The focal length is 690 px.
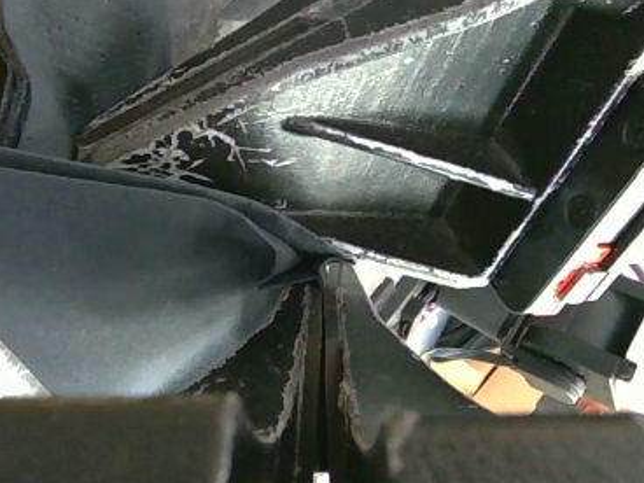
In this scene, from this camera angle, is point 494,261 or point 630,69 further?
point 494,261

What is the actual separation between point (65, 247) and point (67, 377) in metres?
0.035

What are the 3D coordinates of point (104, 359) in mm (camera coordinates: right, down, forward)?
(-43, 23, 137)

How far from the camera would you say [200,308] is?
0.433 feet

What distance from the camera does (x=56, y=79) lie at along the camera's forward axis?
0.101 m

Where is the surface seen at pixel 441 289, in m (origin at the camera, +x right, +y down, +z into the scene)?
(0.083, 0.033, 0.478)

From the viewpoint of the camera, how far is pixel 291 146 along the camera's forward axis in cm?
11.6

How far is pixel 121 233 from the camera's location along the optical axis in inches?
4.53

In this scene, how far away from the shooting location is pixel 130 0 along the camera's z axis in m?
0.105

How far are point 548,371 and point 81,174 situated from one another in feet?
1.255

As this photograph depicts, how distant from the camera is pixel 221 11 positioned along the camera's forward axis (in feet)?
0.445

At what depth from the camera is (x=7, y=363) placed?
13.6 centimetres

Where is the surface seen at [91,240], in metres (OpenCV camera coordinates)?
(-0.038, 0.000, 0.114)

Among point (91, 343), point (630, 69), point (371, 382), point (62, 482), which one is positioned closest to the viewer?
point (62, 482)

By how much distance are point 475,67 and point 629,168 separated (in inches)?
1.25

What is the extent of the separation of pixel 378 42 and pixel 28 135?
0.054 meters

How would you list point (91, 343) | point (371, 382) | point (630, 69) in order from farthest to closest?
1. point (91, 343)
2. point (630, 69)
3. point (371, 382)

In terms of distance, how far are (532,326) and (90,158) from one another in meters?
0.380

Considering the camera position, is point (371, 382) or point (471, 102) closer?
point (371, 382)

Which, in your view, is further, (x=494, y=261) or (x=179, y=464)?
(x=494, y=261)

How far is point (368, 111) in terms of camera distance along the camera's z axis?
0.117 meters

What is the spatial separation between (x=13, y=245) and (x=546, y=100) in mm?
94

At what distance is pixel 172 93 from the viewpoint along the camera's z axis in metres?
0.109
